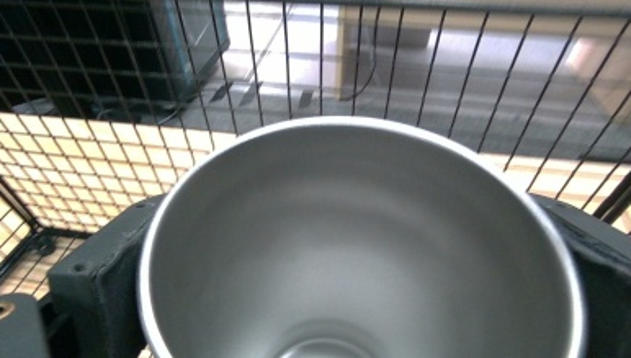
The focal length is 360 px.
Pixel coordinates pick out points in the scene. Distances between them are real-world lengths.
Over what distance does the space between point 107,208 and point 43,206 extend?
45 mm

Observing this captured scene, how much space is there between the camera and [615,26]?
123.6 centimetres

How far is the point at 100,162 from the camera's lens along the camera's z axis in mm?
307

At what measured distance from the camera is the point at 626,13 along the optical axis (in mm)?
102

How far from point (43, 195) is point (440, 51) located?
6.604 ft

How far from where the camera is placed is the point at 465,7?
111mm

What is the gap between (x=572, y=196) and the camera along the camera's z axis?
0.885 ft

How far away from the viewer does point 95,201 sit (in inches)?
10.18

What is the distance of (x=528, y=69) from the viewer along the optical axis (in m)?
1.824

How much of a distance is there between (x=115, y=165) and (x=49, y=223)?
0.068 meters

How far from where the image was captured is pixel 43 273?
227 mm

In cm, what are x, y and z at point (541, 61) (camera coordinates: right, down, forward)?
(120.0, -62.4, 188.1)

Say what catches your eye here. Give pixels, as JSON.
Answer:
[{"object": "steel cup", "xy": [362, 250]}]

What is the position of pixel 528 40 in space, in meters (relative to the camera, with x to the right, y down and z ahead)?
(1.241, -0.808, 2.065)
